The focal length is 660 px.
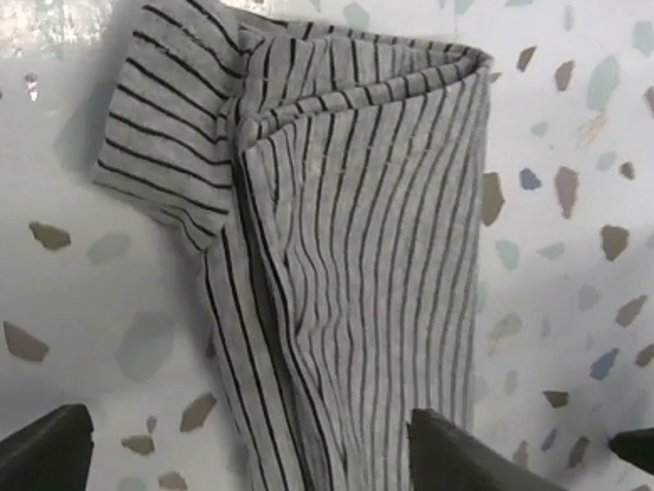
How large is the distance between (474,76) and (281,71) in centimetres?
6.5

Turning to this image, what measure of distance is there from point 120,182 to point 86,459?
0.066 meters

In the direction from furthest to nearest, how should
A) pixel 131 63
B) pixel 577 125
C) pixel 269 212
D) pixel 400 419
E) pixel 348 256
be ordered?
pixel 577 125 > pixel 400 419 > pixel 348 256 > pixel 269 212 > pixel 131 63

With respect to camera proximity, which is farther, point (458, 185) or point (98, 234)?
point (458, 185)

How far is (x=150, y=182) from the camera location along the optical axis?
0.159 meters

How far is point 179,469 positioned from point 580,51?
0.651 feet

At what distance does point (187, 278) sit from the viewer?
0.589 ft

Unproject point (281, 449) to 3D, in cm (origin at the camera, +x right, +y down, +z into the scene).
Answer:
(-1.4, 6.2, 19.5)

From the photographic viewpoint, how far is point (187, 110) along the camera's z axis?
0.160 m

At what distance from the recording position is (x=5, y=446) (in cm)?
10.8

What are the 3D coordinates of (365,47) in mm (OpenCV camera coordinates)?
(10, -53, 184)

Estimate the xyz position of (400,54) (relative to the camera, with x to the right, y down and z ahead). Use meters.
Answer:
(0.021, -0.054, 0.195)

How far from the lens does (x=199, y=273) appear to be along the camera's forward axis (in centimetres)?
17.5

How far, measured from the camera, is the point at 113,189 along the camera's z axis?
0.163 m

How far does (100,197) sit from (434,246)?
0.343 feet

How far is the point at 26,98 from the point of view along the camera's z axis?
150 mm

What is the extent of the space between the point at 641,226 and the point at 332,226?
16.4 centimetres

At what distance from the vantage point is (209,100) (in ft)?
0.536

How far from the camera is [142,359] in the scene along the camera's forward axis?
176 mm

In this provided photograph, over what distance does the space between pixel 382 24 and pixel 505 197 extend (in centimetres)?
7.8

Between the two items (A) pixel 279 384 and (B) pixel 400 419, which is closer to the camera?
(A) pixel 279 384

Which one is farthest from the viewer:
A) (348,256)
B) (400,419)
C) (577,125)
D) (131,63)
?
(577,125)

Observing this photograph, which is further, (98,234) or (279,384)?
(279,384)
